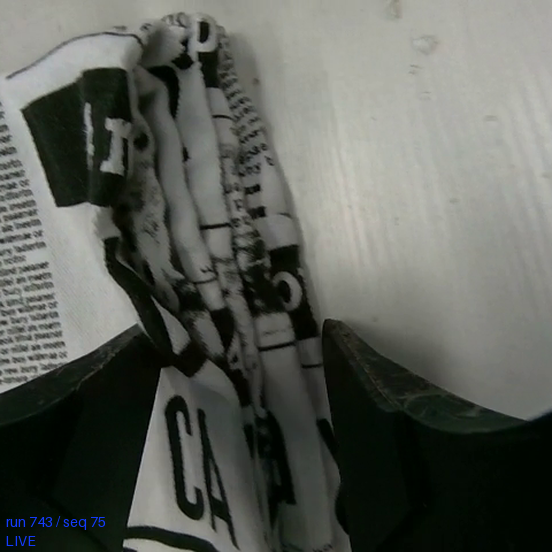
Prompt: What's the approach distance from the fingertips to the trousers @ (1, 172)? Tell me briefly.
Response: The trousers @ (1, 172): 36 mm.

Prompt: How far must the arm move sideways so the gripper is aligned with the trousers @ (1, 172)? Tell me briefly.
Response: 77 mm left to line up with the trousers @ (1, 172).

